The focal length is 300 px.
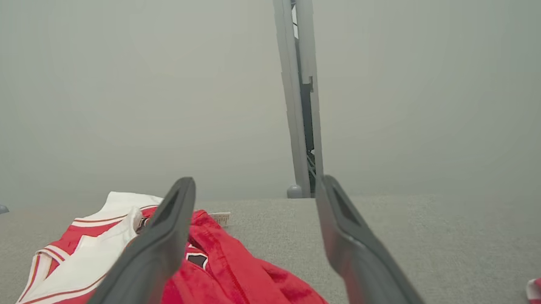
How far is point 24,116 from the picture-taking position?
76.7 centimetres

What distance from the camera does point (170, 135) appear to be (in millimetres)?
740

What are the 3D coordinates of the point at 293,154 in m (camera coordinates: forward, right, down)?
(0.729, 0.054, 0.007)

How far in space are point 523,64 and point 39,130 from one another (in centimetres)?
114.4

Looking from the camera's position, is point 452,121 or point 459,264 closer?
point 459,264

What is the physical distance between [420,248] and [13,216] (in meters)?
0.683

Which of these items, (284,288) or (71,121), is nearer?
(284,288)

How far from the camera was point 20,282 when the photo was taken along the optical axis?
0.343 metres

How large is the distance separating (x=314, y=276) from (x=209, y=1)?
1.835ft

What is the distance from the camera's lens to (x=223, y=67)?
2.164ft

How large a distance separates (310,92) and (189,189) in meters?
0.606

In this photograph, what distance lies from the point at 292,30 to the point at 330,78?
0.421 feet

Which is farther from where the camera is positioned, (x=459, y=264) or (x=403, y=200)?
(x=403, y=200)

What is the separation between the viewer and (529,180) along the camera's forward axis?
2.226 ft

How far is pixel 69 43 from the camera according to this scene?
673mm

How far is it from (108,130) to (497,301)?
80.5cm

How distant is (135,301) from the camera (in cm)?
6.2

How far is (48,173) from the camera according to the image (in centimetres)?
83.4

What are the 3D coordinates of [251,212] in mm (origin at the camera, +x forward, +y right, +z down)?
(441, -28, 88)

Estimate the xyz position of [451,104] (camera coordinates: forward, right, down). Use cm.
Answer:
(63.6, 37.2, -9.9)

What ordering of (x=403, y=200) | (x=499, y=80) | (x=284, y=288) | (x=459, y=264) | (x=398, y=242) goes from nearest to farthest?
(x=284, y=288) → (x=459, y=264) → (x=398, y=242) → (x=403, y=200) → (x=499, y=80)

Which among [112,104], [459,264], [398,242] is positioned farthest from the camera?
[112,104]

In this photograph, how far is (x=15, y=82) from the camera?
0.729 meters
